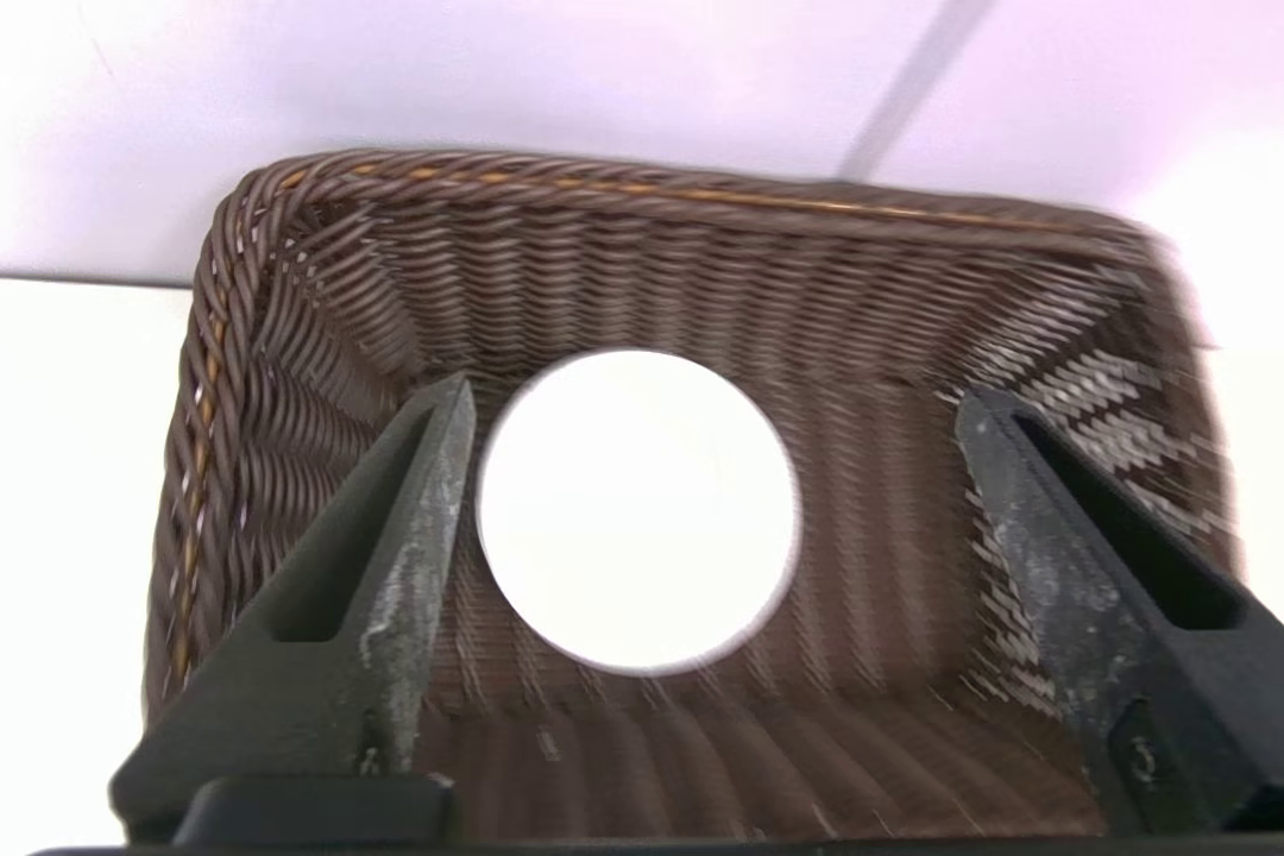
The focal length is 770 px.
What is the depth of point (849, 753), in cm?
24.3
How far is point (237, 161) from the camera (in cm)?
23.1
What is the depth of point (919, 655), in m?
0.299
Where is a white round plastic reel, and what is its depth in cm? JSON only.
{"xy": [636, 509], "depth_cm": 27.4}
